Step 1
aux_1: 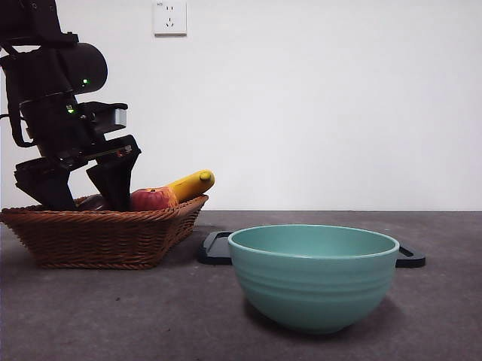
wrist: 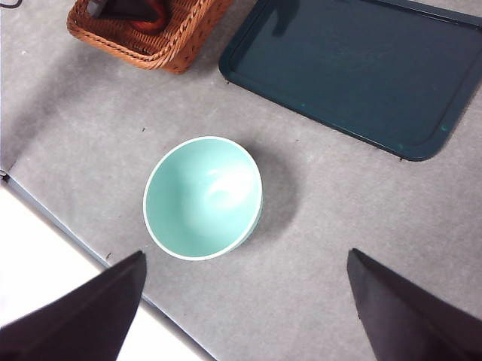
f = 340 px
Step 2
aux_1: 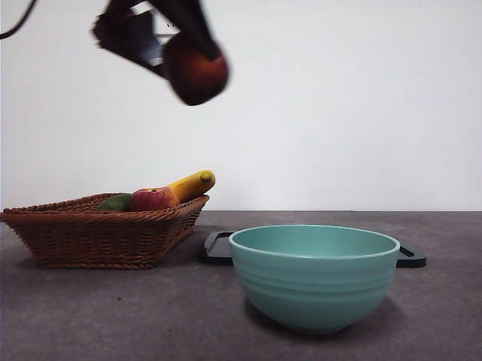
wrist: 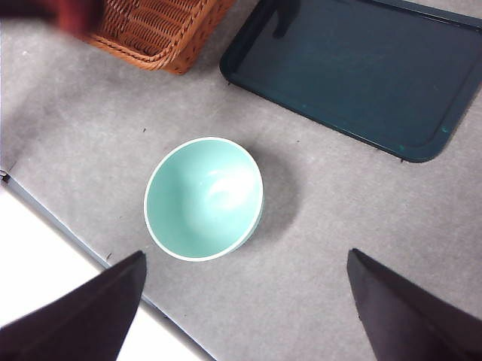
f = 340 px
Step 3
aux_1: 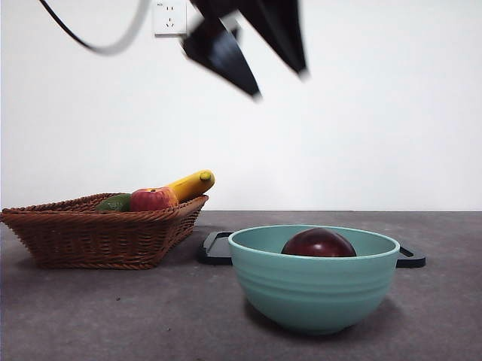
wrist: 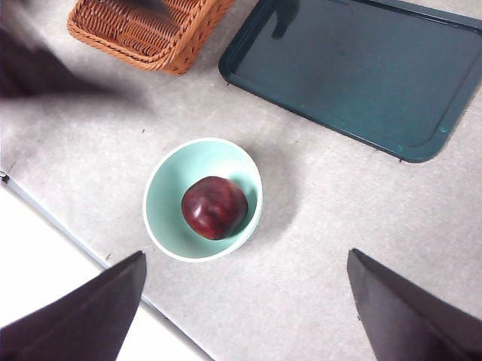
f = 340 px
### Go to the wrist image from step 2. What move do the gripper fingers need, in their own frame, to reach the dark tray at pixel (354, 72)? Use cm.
right: 11 / up: 5 / forward: 28

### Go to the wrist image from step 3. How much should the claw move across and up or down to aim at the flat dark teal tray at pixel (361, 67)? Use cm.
right: 12 / up: 5

